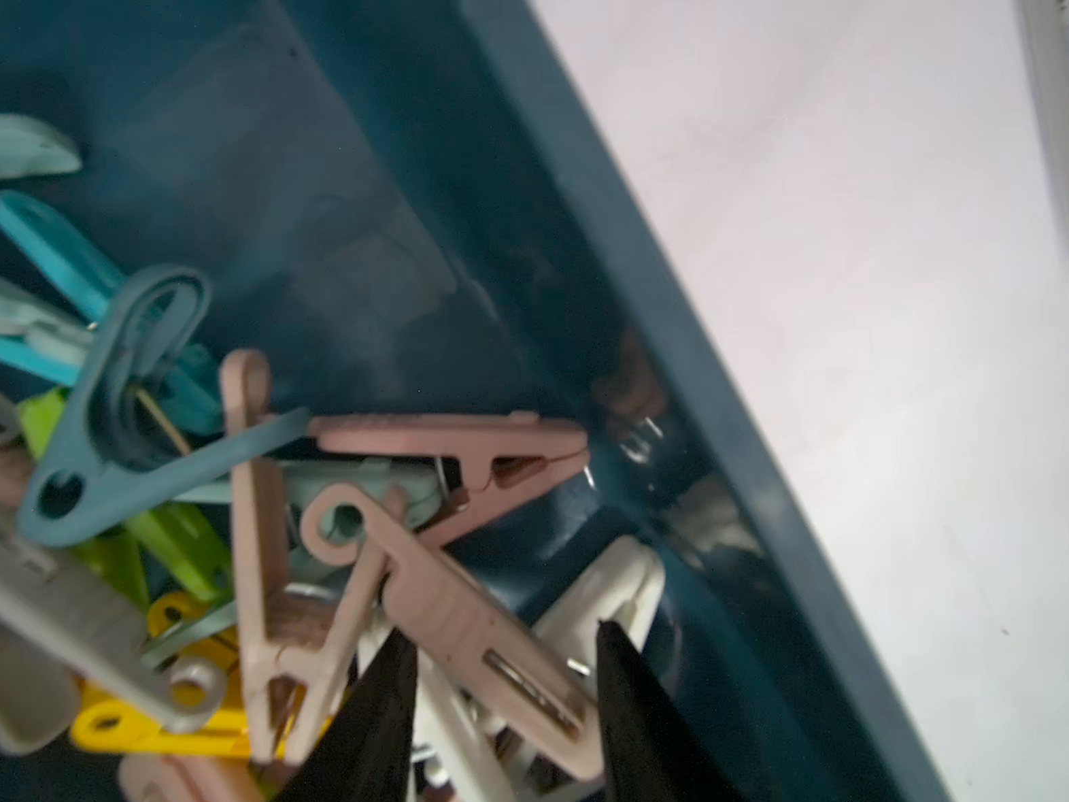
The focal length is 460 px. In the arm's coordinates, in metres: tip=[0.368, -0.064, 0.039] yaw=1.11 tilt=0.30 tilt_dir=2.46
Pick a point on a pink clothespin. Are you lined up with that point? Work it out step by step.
Pink clothespin: at (474, 621)
Going straight down, the gripper lands at: (509, 652)
Gap right in the picture ≈ -0.007 m
Gap up in the picture ≈ 0.010 m
Picture right, in the arm's axes = (cos(yaw), sin(yaw)) = (cos(1.11), sin(1.11)) = (0.445, 0.896)
Picture up, in the arm's axes = (-sin(yaw), cos(yaw)) = (-0.896, 0.445)
Move = gap right * picture right + gap up * picture up = -0.007 * (0.445, 0.896) + 0.010 * (-0.896, 0.445) = (-0.012, -0.002) m
New position = tip + move = (0.368, -0.064) + (-0.012, -0.002) = (0.356, -0.066) m
Length of the move = sqrt((-0.012)^2 + (-0.002)^2) = 0.012 m
Lined up (within 0.02 m)? 0.012 < 0.02, so yes
